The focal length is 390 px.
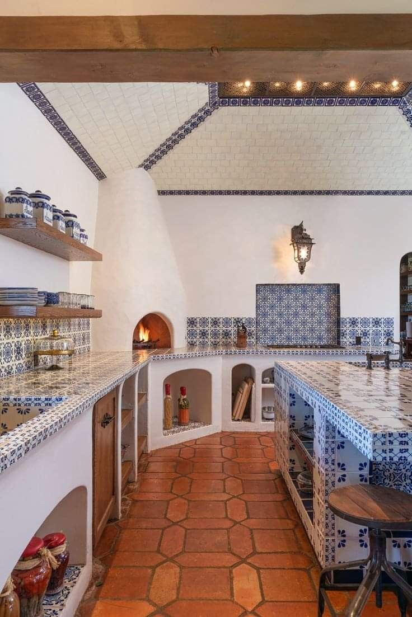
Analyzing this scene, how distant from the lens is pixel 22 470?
136cm

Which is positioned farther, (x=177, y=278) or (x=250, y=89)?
(x=177, y=278)

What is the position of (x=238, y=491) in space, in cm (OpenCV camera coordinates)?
(27, 151, 320)

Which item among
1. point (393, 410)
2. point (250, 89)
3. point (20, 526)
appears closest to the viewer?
point (20, 526)

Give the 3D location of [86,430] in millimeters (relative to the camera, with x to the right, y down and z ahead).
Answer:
(-648, 662, 2119)

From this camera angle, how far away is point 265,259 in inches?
217

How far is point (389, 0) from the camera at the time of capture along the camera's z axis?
202 cm

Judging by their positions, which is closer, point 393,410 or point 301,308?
point 393,410

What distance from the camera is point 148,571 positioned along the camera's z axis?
2201 millimetres

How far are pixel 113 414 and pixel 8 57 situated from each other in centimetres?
220

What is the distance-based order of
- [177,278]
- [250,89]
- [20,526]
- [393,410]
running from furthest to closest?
[177,278] > [250,89] > [393,410] > [20,526]

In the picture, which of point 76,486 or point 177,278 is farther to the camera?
point 177,278

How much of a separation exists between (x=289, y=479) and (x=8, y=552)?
2243 mm

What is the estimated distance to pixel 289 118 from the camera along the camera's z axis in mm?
4402

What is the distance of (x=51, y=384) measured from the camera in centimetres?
240

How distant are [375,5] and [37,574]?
313 cm

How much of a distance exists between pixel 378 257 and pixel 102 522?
4821 mm

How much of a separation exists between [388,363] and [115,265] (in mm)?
3154

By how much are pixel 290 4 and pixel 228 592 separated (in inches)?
122

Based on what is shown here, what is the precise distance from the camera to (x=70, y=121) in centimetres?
351

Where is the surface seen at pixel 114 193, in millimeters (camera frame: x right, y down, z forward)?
(-1108, -1396, 4730)

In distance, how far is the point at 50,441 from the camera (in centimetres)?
163

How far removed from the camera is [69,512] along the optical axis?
6.84ft
